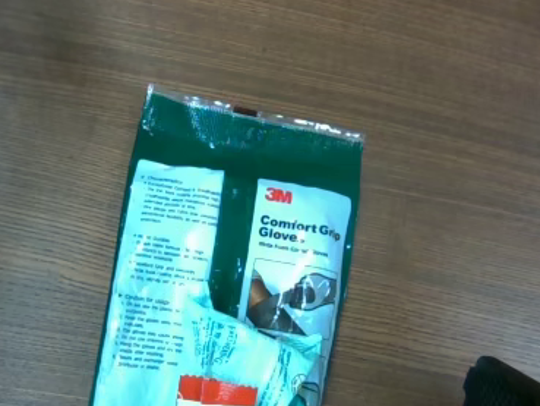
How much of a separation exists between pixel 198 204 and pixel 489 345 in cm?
20.2

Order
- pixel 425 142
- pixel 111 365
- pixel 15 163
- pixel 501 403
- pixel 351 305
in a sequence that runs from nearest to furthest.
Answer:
pixel 501 403, pixel 111 365, pixel 15 163, pixel 351 305, pixel 425 142

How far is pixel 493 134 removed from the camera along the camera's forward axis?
0.34 meters

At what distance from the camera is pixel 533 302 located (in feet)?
1.05

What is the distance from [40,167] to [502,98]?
30.8cm

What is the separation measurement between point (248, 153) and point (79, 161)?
0.10 m

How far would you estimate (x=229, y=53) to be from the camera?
30.5 cm

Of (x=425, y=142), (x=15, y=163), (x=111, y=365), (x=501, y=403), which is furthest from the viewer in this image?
(x=425, y=142)

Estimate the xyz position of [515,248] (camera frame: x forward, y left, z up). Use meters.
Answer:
(0.325, -0.160, -0.030)

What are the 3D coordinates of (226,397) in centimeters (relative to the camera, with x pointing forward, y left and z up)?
(20.0, 1.9, -8.4)

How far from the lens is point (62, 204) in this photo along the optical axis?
262 mm

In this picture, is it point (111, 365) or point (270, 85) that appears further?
point (270, 85)

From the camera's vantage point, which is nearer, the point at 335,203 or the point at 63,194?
the point at 63,194

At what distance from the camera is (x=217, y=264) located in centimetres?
26.3

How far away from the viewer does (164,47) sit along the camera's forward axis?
0.969ft

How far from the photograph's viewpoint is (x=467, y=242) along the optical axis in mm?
318

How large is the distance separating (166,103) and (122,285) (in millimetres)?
111

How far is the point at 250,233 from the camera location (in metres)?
0.27

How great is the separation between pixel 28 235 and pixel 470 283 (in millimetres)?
271

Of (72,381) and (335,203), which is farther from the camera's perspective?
(335,203)

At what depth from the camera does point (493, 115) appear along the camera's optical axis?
0.34 metres

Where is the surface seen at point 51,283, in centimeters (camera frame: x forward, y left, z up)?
(25.3, 12.2, -4.5)

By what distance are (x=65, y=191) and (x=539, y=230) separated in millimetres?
305
